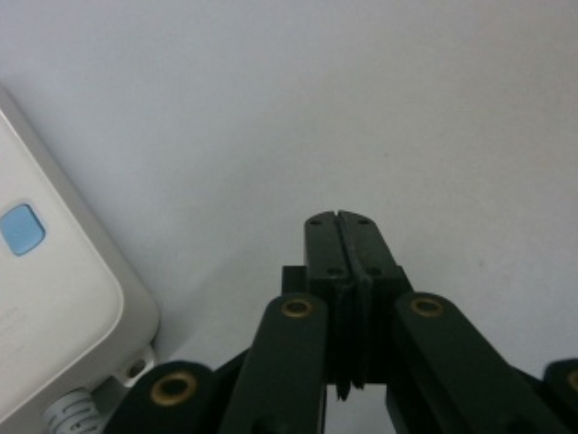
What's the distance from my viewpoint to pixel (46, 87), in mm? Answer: Its depth is about 198 millimetres.
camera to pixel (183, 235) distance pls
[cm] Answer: About 15.9 centimetres.
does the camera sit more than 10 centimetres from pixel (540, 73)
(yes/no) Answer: yes
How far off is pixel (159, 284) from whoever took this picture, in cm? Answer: Roughly 15.2 centimetres from the viewpoint.
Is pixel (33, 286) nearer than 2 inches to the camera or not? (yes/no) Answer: no
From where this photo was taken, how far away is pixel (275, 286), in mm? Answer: It's about 148 millimetres away.
